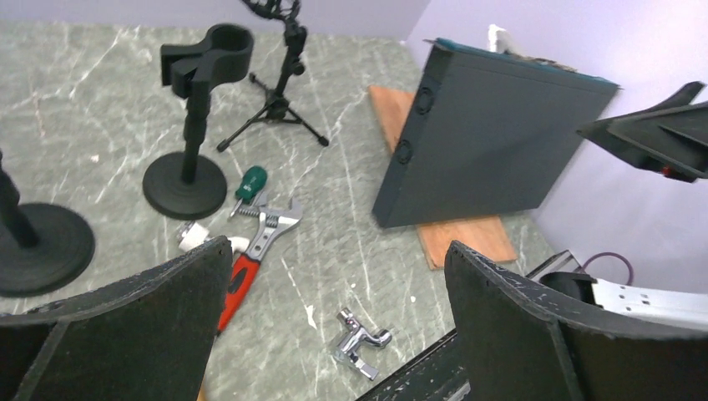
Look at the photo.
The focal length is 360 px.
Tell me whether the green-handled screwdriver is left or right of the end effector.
left
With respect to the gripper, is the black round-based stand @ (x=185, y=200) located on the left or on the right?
left
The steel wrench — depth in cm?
53.5
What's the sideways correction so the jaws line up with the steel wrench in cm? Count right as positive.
-10.6
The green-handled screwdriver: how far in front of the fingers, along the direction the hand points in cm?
28.2
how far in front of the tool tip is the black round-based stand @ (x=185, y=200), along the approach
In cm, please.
22.6
